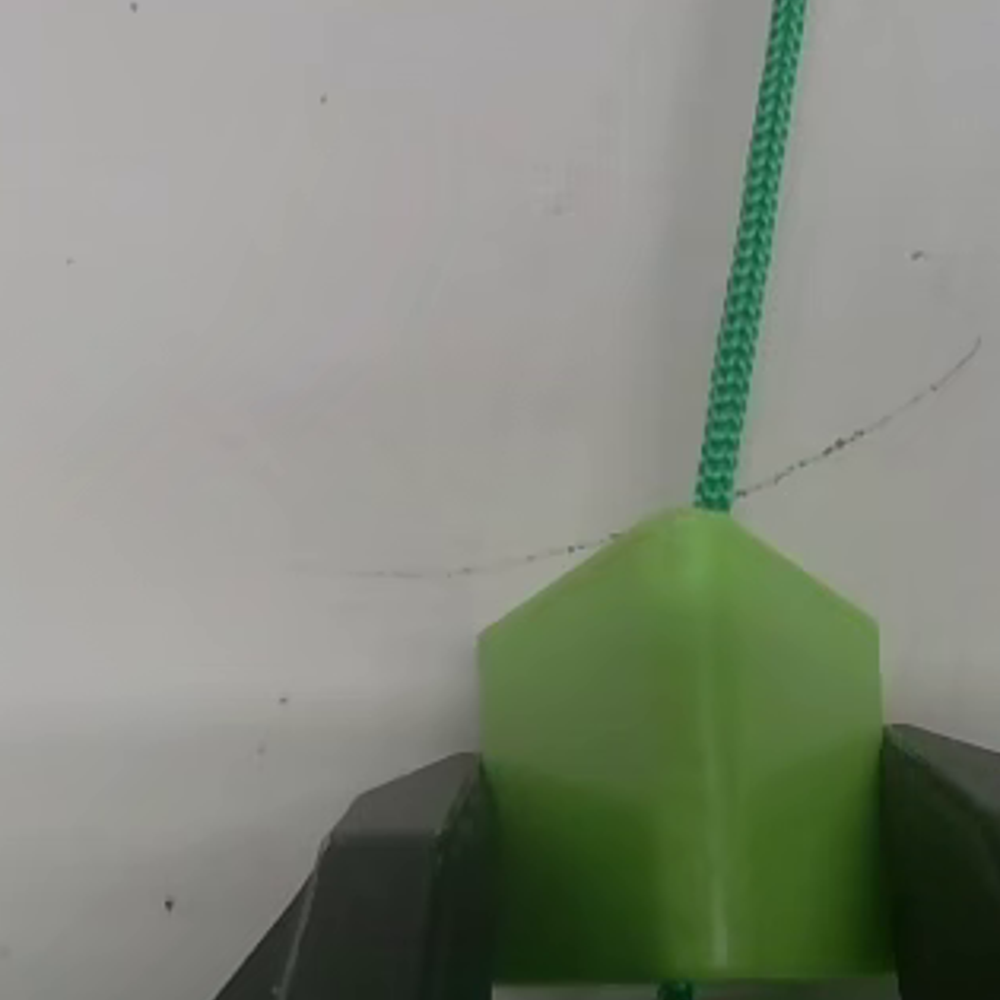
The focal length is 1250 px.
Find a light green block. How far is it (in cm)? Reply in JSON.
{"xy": [684, 703], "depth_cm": 8.3}
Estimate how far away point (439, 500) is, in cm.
11.2
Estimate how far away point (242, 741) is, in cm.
11.2
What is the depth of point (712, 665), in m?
0.084
